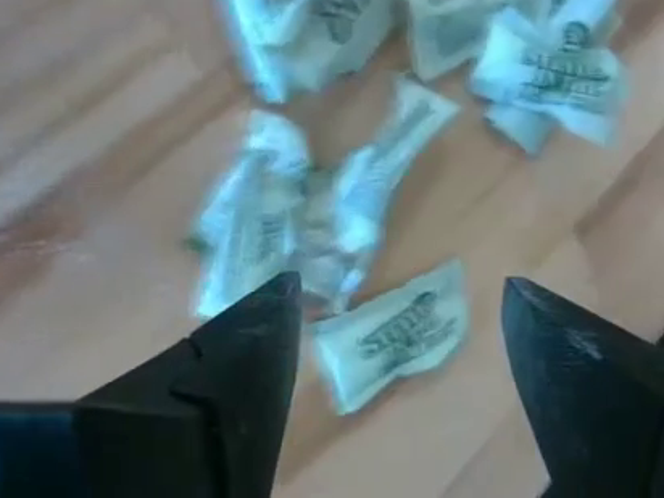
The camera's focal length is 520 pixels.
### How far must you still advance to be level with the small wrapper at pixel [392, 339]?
5.5 centimetres.

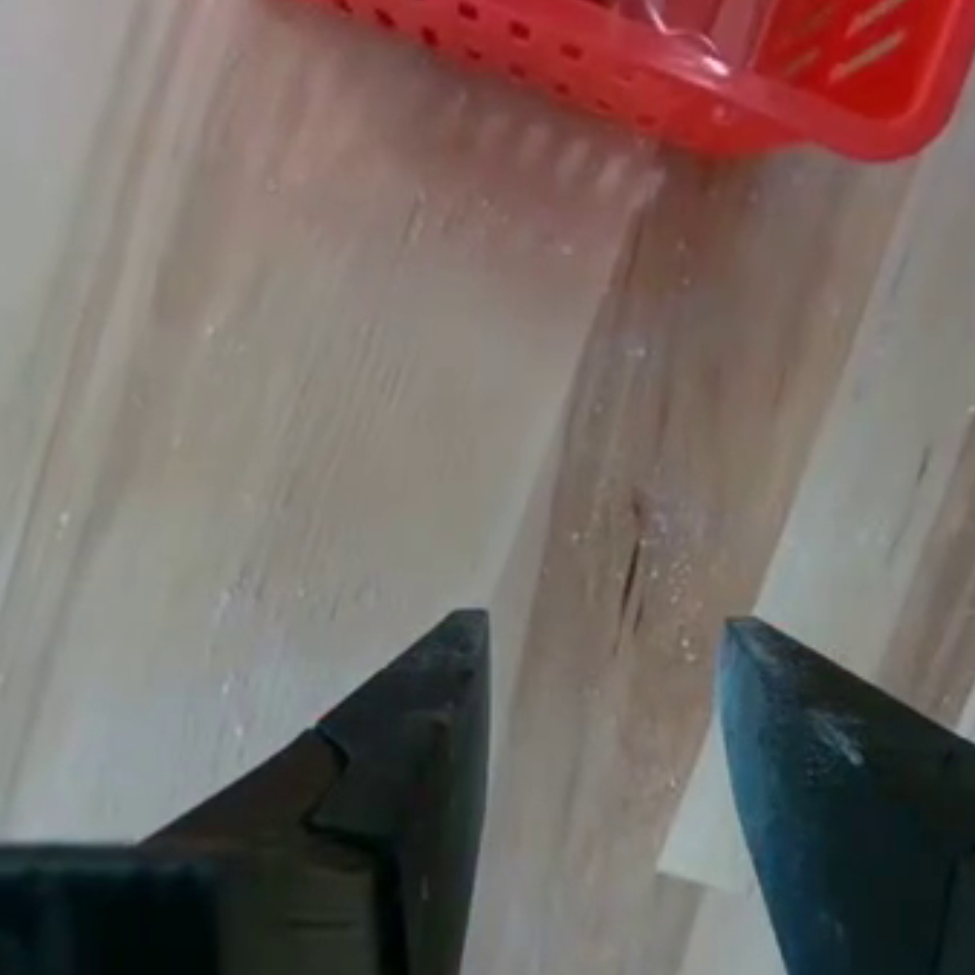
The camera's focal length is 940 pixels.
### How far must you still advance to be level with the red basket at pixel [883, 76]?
2.8 centimetres.

